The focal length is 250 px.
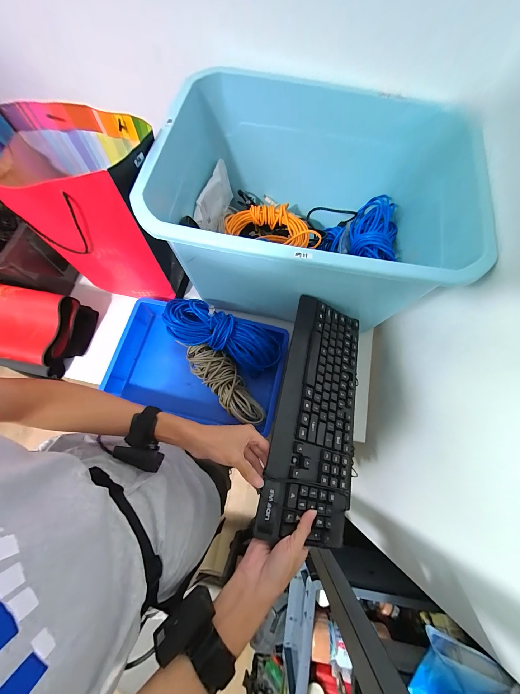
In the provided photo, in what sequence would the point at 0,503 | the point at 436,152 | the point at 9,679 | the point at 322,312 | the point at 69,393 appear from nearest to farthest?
the point at 9,679, the point at 0,503, the point at 69,393, the point at 322,312, the point at 436,152

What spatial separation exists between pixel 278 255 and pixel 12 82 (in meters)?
1.019

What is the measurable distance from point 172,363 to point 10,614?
0.586m

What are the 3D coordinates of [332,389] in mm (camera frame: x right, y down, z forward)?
(139, 81, 482)

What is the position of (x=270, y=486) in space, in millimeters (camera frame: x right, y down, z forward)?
(17, 218, 394)

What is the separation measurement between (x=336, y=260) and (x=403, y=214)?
0.497 m

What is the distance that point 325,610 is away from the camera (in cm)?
56.5

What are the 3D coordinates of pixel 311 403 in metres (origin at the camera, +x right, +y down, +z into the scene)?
(0.092, 0.102, 0.454)

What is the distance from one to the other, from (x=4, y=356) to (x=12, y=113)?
0.511 m

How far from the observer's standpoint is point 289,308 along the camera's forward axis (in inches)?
26.30

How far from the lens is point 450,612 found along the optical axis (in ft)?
1.256

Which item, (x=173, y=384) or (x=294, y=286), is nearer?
(x=294, y=286)

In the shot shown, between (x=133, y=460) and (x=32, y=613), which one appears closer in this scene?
(x=32, y=613)

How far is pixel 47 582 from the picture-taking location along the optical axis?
0.641 feet

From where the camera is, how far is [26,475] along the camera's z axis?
0.766 ft

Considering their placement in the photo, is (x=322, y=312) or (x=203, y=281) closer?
(x=322, y=312)

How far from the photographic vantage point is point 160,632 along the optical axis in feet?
0.956

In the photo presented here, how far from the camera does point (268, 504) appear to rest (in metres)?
0.386

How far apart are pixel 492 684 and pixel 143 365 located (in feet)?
2.667

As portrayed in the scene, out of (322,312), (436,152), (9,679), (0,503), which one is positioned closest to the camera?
(9,679)

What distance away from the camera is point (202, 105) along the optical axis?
0.540 m

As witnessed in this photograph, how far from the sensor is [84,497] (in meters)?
0.279

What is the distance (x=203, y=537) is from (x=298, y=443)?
23.2cm
